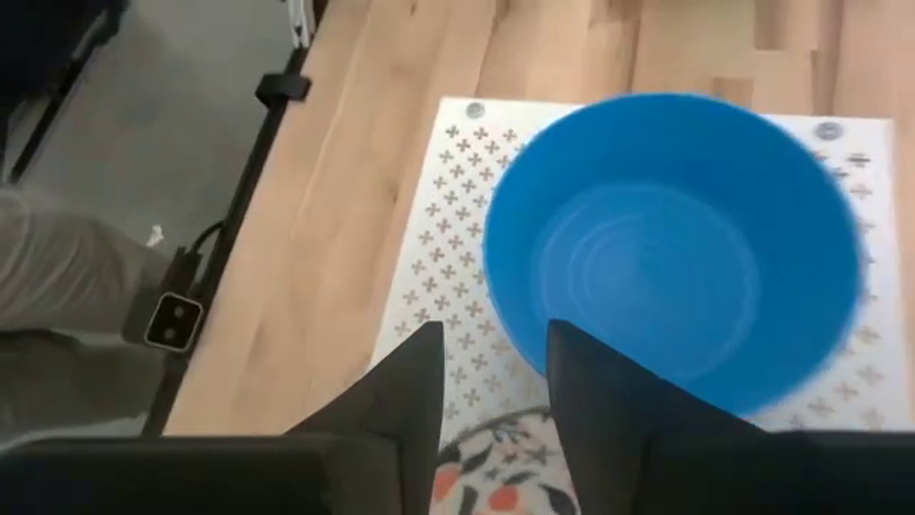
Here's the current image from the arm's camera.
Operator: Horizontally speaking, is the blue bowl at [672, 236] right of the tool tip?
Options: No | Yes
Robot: Yes
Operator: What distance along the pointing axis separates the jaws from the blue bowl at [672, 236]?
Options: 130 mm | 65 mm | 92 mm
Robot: 92 mm
